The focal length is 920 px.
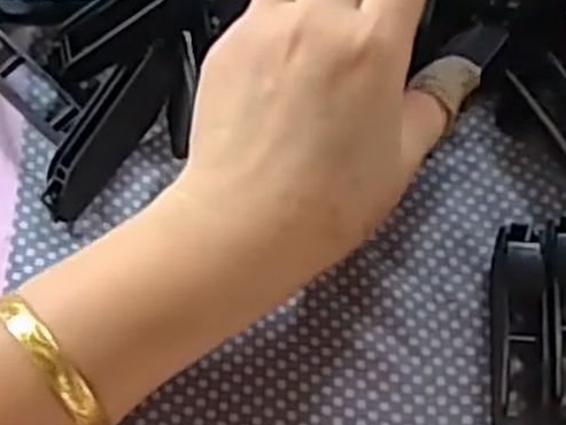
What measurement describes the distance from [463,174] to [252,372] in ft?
0.36

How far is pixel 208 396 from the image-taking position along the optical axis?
313mm

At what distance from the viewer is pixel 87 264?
11.08 inches

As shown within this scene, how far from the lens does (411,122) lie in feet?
1.00

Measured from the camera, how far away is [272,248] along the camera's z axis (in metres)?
0.27

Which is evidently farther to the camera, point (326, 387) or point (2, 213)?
point (2, 213)

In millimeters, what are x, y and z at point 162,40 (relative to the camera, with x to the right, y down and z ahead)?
(-44, -63, 337)

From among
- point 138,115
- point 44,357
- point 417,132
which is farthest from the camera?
point 138,115

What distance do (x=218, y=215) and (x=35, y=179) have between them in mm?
111

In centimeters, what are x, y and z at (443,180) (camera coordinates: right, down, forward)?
(6.0, -1.2, 34.2)

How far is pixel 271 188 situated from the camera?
0.27 meters

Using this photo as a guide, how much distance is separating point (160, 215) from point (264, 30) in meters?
0.07

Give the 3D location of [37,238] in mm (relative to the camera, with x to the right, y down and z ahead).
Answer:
(-90, 10, 342)

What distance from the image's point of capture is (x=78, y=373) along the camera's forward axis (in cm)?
26.6

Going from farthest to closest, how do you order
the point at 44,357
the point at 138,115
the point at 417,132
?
1. the point at 138,115
2. the point at 417,132
3. the point at 44,357

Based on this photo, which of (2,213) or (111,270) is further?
(2,213)

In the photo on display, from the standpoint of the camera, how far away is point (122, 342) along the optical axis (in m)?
0.27

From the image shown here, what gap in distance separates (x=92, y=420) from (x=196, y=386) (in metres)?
0.05

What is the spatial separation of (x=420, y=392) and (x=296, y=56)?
12.0 centimetres

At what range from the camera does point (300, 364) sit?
1.031 feet

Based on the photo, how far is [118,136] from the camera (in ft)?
1.12

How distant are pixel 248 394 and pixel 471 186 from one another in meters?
0.11

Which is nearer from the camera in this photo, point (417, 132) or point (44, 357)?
point (44, 357)
